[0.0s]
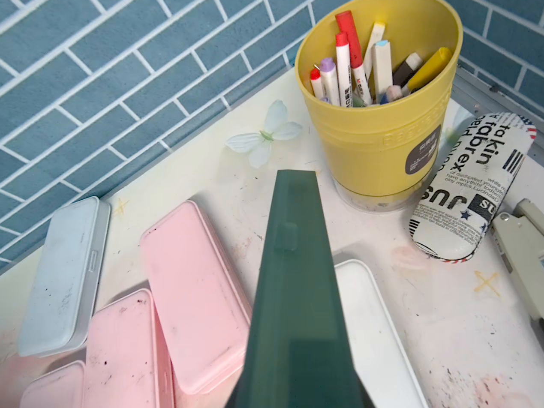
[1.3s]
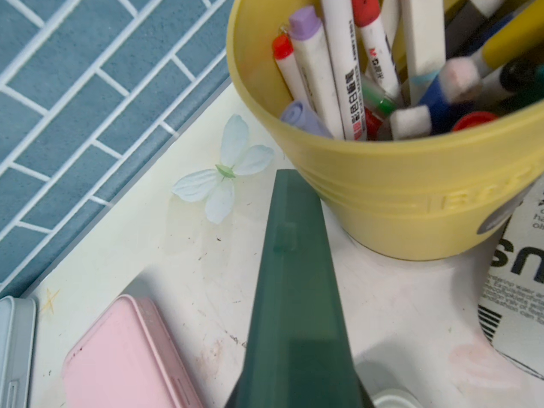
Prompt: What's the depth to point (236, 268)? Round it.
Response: I'd say 26cm.

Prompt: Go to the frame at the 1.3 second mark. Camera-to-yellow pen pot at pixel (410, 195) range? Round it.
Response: Maybe 8cm.

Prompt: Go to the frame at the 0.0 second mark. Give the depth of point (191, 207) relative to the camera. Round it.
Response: 38cm or so.

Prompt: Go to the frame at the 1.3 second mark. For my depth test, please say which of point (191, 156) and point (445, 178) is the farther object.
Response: It would be point (191, 156).

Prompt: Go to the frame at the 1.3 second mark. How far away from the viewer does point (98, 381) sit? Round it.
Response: Roughly 24cm.

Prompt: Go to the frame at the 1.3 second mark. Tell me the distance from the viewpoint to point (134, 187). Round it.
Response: About 36cm.

